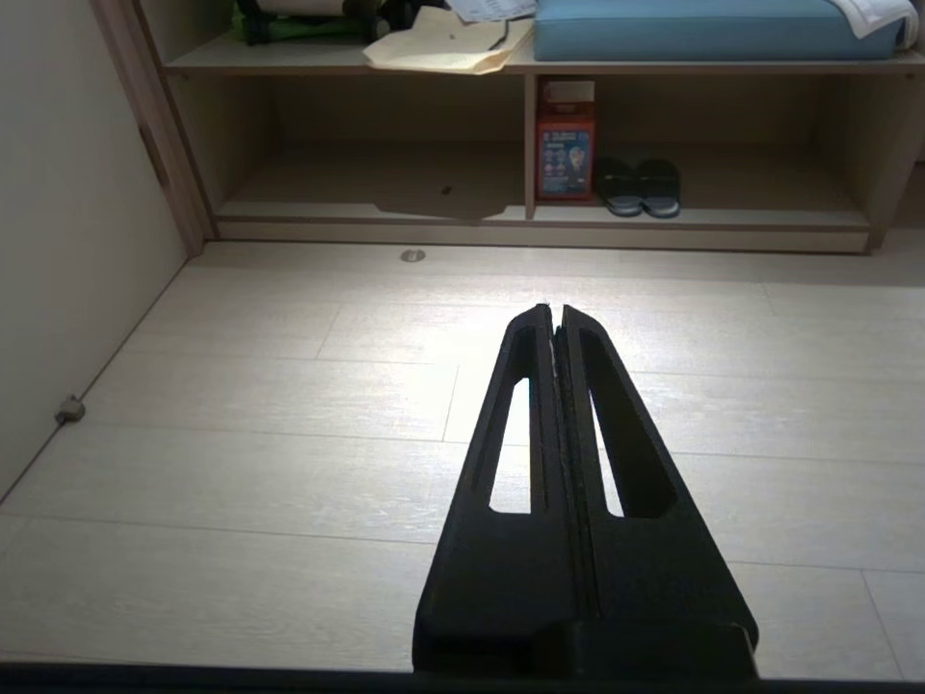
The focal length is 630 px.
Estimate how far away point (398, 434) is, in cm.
107.4
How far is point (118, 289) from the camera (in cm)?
127.5
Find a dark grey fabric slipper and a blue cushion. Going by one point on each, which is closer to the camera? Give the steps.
Dark grey fabric slipper: at (657, 172), depth ≈ 159.3 cm
Blue cushion: at (589, 30), depth ≈ 123.9 cm
Comparison: 123.9 < 159.3
Closer: blue cushion
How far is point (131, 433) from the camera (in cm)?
110.2
